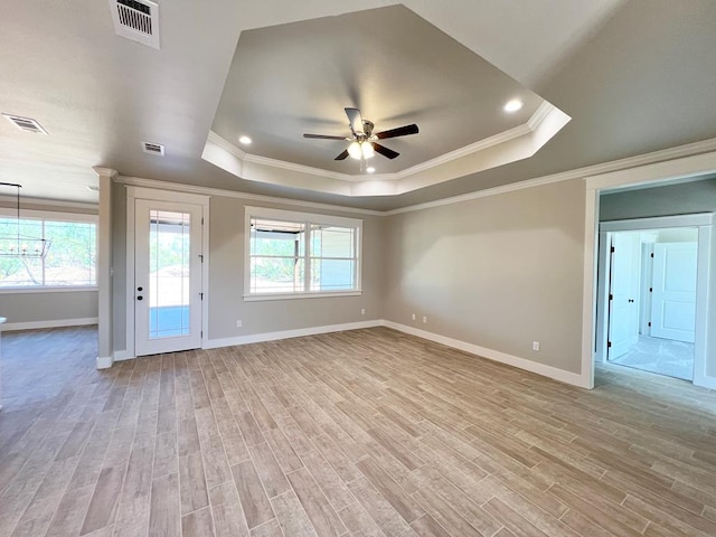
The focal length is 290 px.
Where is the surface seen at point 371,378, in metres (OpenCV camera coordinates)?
(0.18, 1.42, 3.71)

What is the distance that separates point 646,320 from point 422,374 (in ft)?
18.8

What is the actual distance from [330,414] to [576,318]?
10.8 ft

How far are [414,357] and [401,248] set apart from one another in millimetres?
2622

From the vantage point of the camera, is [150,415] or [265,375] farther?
[265,375]

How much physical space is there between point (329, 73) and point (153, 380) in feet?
12.9

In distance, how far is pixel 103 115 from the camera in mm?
2457

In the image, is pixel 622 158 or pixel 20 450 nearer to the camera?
pixel 20 450

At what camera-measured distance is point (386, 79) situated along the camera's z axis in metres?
2.42

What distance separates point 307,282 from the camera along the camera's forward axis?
19.4 ft

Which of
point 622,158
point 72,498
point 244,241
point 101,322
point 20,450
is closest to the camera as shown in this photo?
point 72,498

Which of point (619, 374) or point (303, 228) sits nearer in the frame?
point (619, 374)

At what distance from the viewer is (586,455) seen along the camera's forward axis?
7.42ft

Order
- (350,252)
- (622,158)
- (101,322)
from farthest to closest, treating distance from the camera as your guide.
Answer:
(350,252)
(101,322)
(622,158)

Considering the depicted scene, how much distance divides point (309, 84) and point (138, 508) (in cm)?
326

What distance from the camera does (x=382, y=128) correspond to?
325 centimetres

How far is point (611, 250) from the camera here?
465 cm

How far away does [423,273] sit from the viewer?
5.86 meters

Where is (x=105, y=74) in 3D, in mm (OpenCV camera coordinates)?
(-1647, -1267, 1877)

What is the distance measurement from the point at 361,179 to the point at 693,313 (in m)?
6.83

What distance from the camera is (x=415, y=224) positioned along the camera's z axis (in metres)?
6.05

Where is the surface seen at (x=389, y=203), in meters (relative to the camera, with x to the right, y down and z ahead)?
(0.65, -1.34, 5.87)

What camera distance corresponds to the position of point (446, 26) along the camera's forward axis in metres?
1.45
